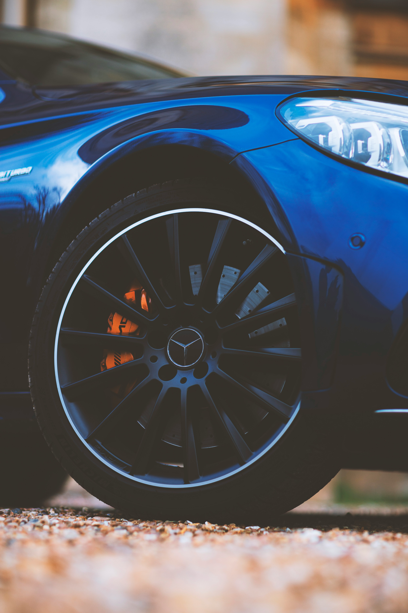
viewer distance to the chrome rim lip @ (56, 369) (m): 1.67
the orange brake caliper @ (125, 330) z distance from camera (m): 1.70
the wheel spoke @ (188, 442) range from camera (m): 1.60
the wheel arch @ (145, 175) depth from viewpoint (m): 1.74
